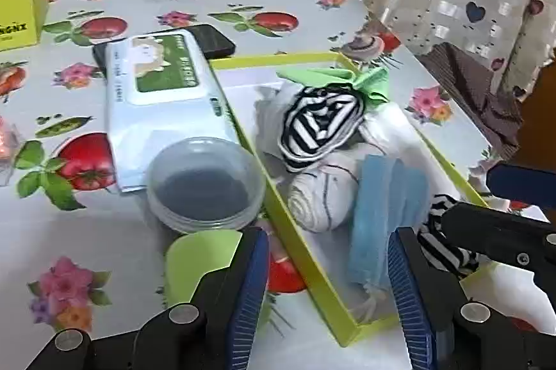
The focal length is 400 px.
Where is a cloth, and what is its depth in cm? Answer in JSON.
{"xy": [321, 193], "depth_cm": 25.4}
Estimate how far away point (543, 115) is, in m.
0.963
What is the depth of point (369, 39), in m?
0.512
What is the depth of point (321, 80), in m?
0.322
